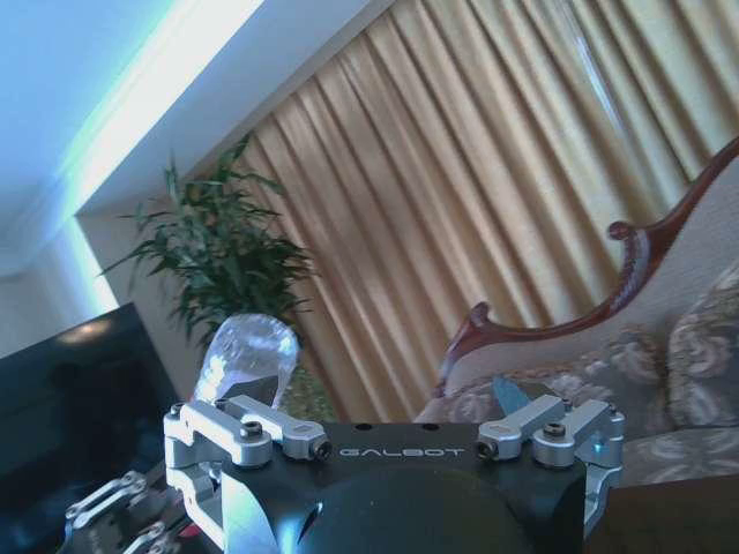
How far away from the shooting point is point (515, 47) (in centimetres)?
199.8

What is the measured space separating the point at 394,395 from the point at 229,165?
1589 millimetres

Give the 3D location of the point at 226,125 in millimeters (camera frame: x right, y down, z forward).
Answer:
(-751, -844, 2456)

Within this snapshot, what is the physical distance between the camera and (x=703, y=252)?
4.411 feet

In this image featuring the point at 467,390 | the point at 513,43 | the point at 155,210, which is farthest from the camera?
the point at 155,210

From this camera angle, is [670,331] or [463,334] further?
[463,334]

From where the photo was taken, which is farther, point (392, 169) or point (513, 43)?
point (392, 169)

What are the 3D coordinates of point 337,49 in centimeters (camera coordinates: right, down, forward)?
(-14.3, -122.8, 239.0)

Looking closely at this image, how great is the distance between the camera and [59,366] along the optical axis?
218.2 cm

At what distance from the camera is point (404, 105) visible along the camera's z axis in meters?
2.310

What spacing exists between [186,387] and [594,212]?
92.60 inches

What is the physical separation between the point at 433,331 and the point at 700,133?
149.3cm

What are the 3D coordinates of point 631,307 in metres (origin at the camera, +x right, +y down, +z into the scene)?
(0.891, 0.093, 1.502)

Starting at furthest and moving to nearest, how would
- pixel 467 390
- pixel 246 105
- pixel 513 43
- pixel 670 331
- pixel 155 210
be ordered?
pixel 155 210 > pixel 246 105 > pixel 513 43 > pixel 467 390 > pixel 670 331

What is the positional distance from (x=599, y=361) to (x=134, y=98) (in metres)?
2.209

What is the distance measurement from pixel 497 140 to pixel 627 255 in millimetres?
885

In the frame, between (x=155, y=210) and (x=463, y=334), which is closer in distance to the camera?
(x=463, y=334)

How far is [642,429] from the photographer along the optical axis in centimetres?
127.8

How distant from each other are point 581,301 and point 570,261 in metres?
0.195

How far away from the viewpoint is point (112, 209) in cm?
272.7

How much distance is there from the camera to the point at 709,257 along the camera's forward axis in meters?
1.329

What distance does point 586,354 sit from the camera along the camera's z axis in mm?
1478

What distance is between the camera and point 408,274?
99.06 inches
